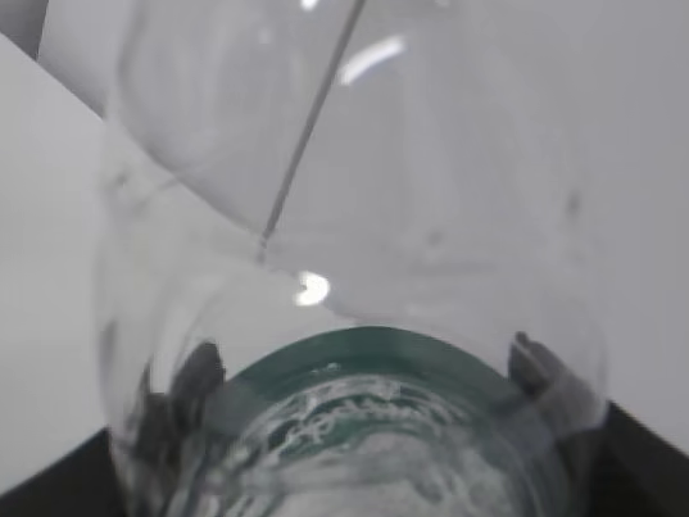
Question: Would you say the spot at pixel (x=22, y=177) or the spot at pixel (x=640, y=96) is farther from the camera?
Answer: The spot at pixel (x=22, y=177).

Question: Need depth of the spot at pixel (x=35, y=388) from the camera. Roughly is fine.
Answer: 0.29 metres.

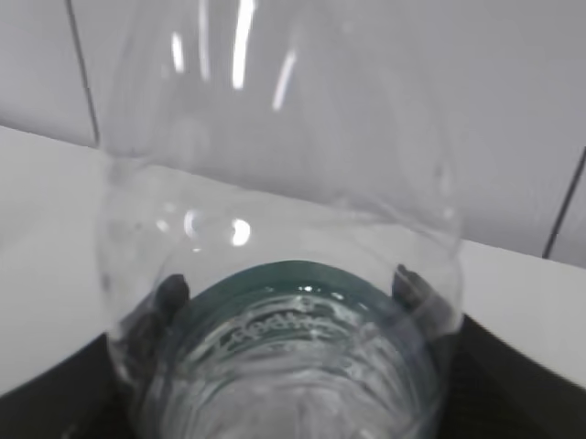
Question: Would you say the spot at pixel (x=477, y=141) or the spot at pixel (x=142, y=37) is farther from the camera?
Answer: The spot at pixel (x=142, y=37).

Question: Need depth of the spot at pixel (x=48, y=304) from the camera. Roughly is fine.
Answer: 0.27 metres.

